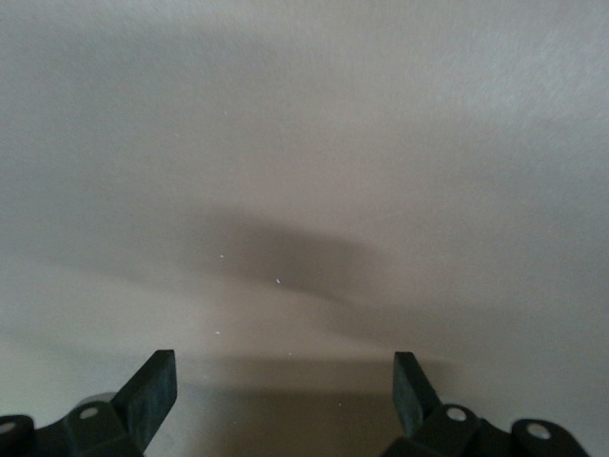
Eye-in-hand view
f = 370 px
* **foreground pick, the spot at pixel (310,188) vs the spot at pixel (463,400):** the spot at pixel (310,188)
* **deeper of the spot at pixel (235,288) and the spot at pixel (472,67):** the spot at pixel (235,288)
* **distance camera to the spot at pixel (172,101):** 18.2 centimeters
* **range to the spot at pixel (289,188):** 19.2 centimeters
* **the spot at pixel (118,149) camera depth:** 19.7 centimeters
